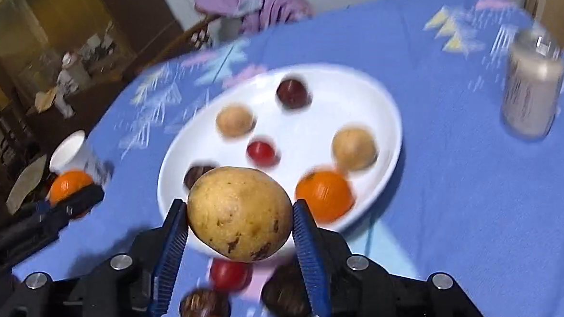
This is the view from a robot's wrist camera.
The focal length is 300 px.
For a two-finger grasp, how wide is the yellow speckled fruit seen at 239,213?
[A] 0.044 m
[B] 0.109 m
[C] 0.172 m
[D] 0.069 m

[A]

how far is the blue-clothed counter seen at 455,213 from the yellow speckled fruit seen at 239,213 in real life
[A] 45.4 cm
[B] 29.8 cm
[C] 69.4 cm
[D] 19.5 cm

[D]

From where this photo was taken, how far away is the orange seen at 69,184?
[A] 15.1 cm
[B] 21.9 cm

[B]

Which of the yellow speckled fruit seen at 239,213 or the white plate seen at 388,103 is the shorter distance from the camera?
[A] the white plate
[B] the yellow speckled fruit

[B]

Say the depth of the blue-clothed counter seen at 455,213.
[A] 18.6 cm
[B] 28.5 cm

[A]

